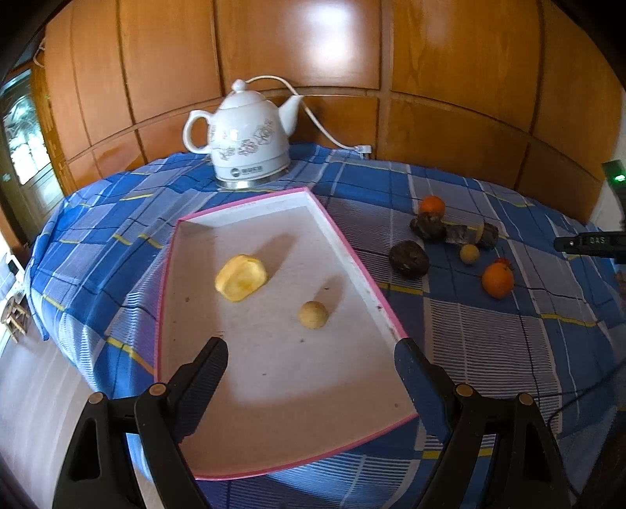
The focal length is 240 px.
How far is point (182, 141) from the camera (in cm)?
56.9
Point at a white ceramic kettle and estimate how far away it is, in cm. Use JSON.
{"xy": [249, 135], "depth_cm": 33.7}
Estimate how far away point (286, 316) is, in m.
0.212
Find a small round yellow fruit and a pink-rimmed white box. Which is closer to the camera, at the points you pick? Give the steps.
Small round yellow fruit: pixel (312, 315), depth ≈ 19.0 cm
Pink-rimmed white box: pixel (298, 396), depth ≈ 16.2 cm
Compare the depths: 16.2 < 19.0
Closer to the camera: pink-rimmed white box
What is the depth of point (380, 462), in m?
0.126
